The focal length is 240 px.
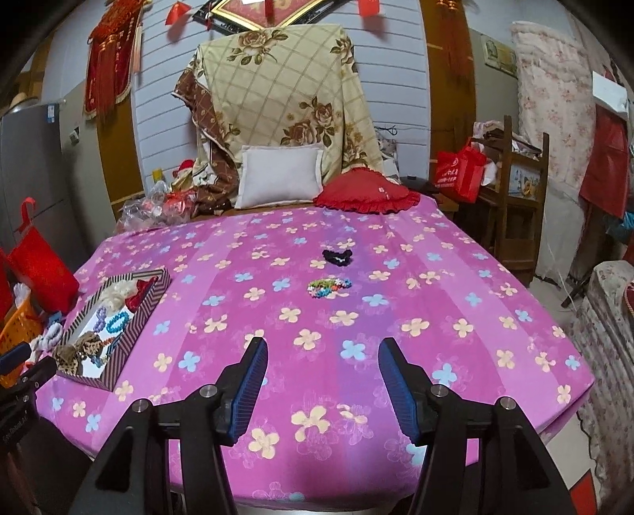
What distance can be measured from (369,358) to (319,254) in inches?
12.37

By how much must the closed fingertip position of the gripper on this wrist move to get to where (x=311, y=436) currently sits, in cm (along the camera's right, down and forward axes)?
(-1.0, 13.7, 10.5)

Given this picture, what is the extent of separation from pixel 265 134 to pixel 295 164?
24.8 cm

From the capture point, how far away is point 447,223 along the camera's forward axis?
2.374 feet

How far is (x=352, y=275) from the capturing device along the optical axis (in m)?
0.497

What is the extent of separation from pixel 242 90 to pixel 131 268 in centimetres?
94.9

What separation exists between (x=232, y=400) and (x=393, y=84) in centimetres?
151.5

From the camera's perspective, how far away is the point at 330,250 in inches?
22.27

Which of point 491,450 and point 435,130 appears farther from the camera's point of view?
point 435,130

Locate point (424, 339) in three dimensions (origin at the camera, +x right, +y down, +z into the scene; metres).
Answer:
(0.160, 0.089, 0.340)

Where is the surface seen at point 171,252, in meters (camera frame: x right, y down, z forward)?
(-0.463, -0.091, 0.663)

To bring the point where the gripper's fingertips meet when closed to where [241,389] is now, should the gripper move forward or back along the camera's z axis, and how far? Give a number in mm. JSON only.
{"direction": "back", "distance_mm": 53}

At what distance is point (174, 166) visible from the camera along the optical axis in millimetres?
1137

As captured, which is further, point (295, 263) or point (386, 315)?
point (295, 263)

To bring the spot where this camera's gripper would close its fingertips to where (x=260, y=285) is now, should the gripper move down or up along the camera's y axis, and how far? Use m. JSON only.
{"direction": "up", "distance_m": 0.028}

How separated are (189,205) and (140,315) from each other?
2.674ft

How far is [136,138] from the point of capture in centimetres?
98.4

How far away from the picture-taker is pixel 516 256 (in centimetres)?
98.6

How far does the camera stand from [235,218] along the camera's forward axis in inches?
33.86

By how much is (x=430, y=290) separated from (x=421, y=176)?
3.773ft

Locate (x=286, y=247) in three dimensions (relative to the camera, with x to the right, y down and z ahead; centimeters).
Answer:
(-8.5, -8.6, 62.0)

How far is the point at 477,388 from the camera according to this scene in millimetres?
254

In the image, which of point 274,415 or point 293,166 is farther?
point 293,166

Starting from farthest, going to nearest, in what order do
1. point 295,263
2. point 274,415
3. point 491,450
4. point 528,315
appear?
point 295,263 > point 528,315 > point 274,415 > point 491,450

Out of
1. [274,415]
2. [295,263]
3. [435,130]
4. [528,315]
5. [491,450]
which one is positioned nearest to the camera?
[491,450]

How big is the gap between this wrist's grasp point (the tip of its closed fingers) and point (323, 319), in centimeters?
26.9

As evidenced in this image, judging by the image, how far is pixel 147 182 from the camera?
1.149 meters
